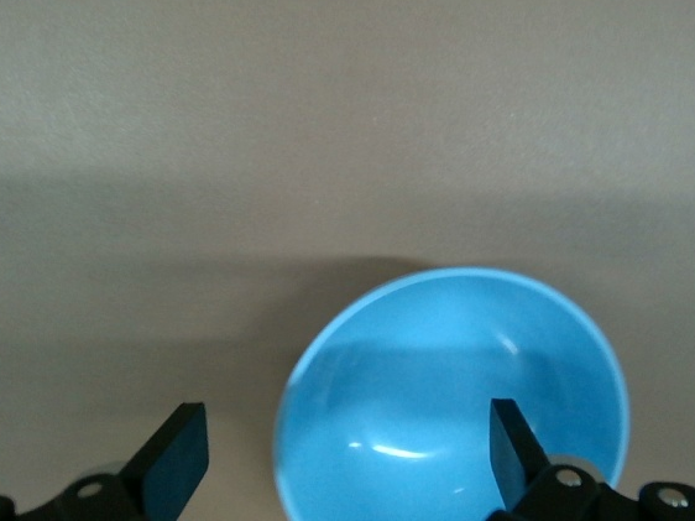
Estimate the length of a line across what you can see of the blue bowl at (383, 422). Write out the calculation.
Real size: about 12.8 cm
Edges: (283, 394), (626, 394)
Apparent size = 626 - 283 = 343 px
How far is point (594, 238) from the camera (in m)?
0.228
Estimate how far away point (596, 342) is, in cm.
17.7
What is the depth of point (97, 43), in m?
0.197
